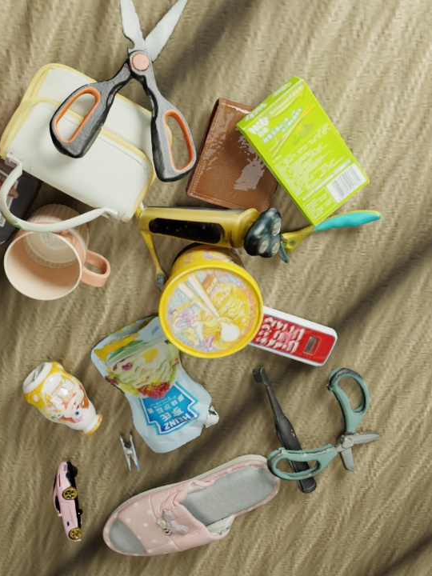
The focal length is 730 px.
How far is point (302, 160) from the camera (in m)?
0.82
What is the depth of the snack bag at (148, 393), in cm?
97.1
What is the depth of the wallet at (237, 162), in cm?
85.1
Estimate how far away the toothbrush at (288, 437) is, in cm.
101.3
